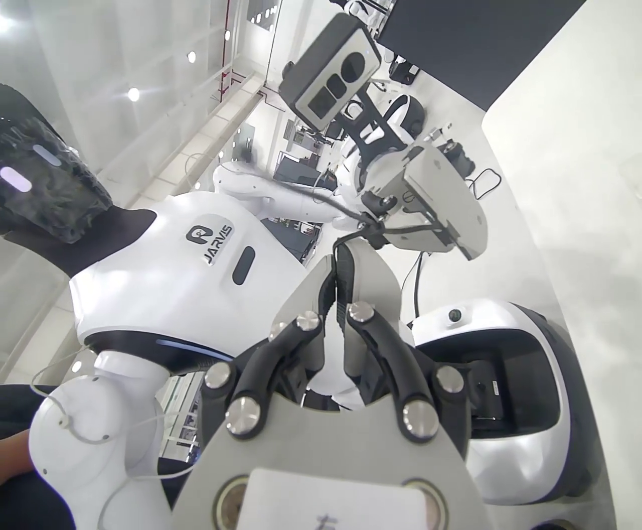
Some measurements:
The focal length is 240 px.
The depth at point (498,33) is 1.232 metres.
The distance between the lens and point (448,340) is 0.841 metres.
The range from the camera to point (81,422) is 0.227 metres.
From the look of it, point (414,103) is 2.242 metres from the camera.
Along the camera's viewing axis, point (528,353) is 0.658 metres out.
Going straight from point (81,422) to point (528,353) covers 0.931 metres.
In terms of distance to the camera, between point (130,108) and point (170,222) the larger belongs to point (130,108).
